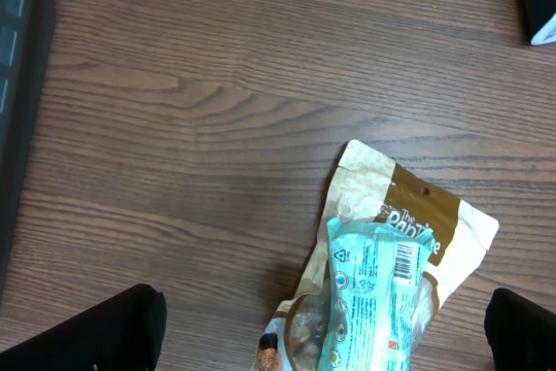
sideways move to the brown-and-cream snack bag near column 376, row 194 = right: 0.045 metres
the printed barcode near column 404, row 268 observed depth = 0.241 metres
side offset the printed barcode near column 404, row 268 = right: 0.062 metres
